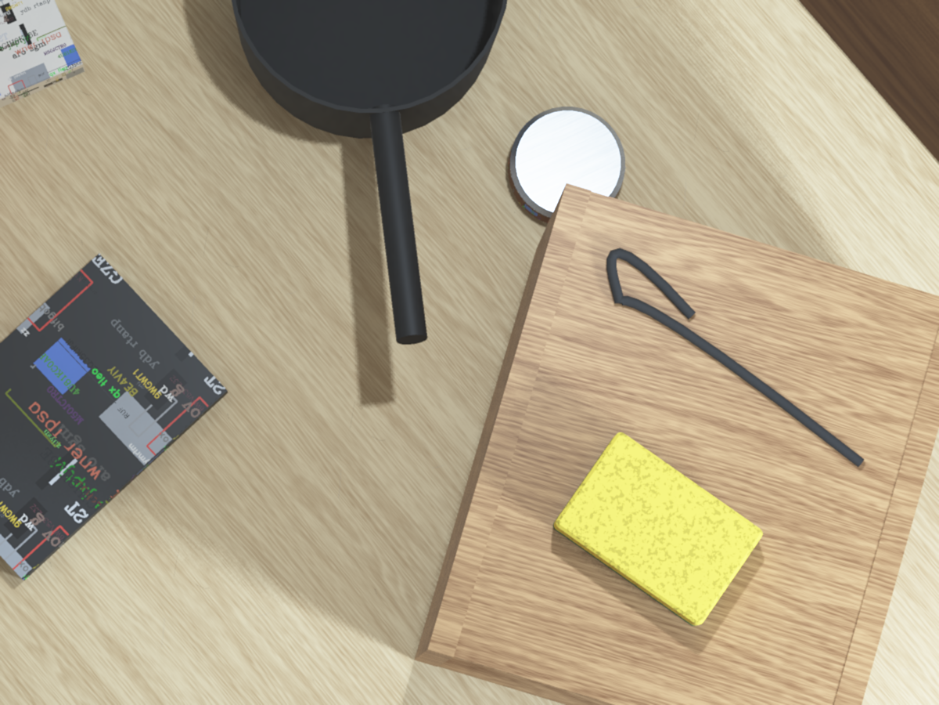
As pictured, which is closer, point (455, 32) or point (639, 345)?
point (639, 345)

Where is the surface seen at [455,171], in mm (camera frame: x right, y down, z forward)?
(-11, -134, 2419)

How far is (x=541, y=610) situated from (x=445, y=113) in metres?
0.478

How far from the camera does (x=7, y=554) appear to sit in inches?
92.61

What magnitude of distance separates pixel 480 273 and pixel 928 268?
13.14 inches

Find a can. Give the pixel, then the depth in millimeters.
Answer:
[564, 158], 2388 millimeters

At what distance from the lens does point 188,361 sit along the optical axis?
2375mm

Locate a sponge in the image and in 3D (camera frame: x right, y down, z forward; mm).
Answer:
[657,529], at (120, 113, 2077)

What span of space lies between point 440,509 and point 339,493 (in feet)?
0.246

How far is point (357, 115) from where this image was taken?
2.316m

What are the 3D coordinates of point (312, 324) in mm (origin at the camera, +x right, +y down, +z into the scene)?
(-115, -20, 2400)

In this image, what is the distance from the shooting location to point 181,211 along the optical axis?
2.406 metres

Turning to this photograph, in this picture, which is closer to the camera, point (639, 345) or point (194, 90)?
point (639, 345)

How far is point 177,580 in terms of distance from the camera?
7.788 feet

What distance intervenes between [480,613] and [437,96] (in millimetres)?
411

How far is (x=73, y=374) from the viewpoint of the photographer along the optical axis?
2.370 meters

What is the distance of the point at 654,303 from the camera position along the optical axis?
212.3 centimetres

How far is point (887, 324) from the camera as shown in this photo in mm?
2129
